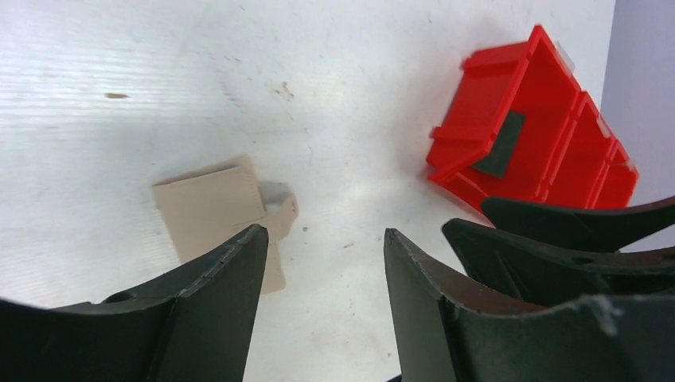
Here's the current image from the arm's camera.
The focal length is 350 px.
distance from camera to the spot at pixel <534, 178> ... 15.5 inches
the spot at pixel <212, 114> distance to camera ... 10.7 inches
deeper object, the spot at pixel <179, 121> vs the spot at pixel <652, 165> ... the spot at pixel <652, 165>
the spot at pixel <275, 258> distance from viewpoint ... 12.7 inches
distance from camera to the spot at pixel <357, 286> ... 15.0 inches
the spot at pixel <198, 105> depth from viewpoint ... 10.4 inches
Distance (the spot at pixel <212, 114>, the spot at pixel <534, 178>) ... 13.9 inches
